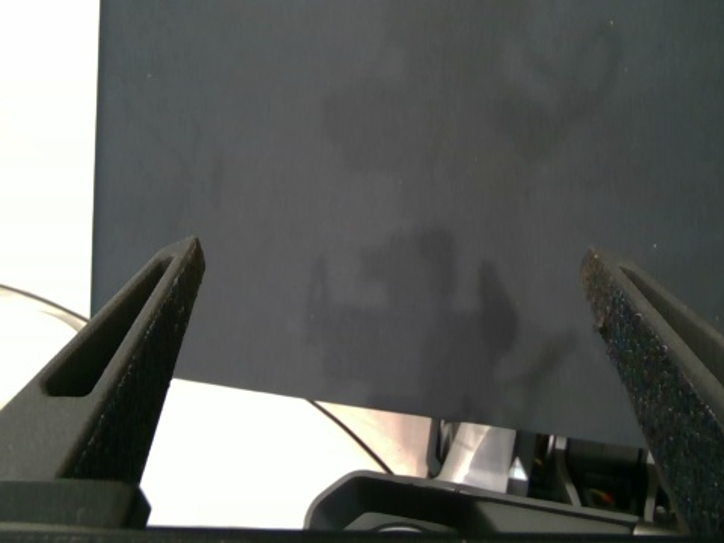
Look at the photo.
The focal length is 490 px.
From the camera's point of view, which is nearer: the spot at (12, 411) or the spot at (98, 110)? The spot at (12, 411)
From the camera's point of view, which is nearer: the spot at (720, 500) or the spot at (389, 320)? The spot at (720, 500)
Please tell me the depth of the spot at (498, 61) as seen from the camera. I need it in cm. Approximately 29.5 centimetres
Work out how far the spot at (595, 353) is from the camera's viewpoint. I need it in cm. Approximately 30.7 centimetres
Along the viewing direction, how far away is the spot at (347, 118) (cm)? Approximately 31.0 centimetres
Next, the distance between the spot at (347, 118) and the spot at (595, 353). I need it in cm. Approximately 21.4 centimetres
